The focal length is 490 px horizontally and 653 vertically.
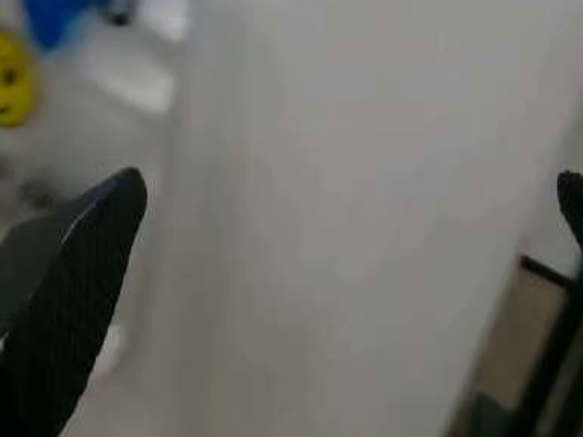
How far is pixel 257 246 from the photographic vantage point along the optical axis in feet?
1.569

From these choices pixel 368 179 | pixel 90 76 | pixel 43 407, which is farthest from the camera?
pixel 368 179

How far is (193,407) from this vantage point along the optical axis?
51.6 cm

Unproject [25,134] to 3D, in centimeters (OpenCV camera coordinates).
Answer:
(-22.1, -5.2, 40.6)

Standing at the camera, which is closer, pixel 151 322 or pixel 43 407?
pixel 43 407

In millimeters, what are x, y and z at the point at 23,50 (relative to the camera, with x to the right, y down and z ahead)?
(-224, -105, 406)

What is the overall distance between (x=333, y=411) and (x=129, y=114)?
29.9 centimetres

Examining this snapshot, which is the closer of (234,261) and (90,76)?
(90,76)

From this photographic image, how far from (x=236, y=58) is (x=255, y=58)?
18 millimetres

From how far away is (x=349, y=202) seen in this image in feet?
1.538

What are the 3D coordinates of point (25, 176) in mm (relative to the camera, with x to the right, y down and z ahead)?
(-222, -26, 410)

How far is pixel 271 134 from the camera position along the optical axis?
45.5cm

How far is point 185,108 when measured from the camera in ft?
1.475

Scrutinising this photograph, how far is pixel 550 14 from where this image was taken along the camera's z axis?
0.429 meters

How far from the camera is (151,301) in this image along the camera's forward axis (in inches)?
19.33

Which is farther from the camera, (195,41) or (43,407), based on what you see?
(195,41)

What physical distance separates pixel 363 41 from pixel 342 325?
8.16 inches

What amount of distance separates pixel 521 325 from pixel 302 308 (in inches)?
67.89

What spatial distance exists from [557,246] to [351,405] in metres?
2.501

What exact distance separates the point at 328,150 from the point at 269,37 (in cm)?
9.5

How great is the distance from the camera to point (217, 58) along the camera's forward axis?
0.439m

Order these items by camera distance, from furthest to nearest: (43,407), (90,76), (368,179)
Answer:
(368,179) > (90,76) > (43,407)

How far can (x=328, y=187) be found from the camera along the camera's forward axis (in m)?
0.465
